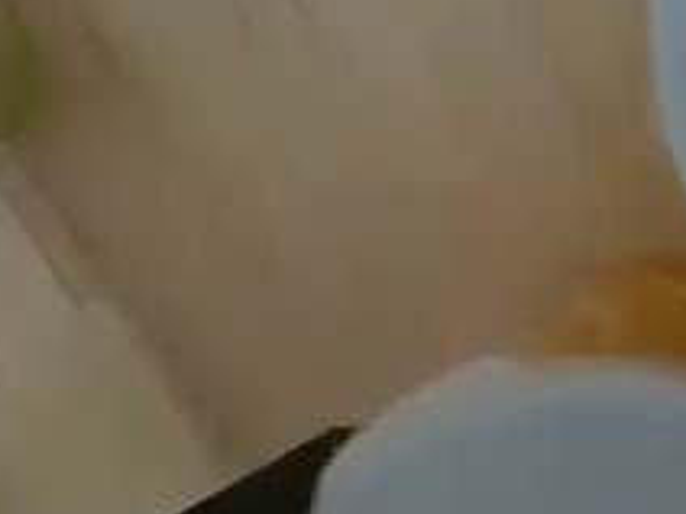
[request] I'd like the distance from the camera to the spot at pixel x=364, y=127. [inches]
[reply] 5.2 inches
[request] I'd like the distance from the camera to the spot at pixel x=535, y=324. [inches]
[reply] 5.1 inches
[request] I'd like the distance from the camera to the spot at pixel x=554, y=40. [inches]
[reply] 4.9 inches
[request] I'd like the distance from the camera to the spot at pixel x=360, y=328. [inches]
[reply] 5.4 inches
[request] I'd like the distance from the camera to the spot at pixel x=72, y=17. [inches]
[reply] 5.6 inches
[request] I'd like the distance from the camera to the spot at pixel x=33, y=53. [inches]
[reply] 5.6 inches
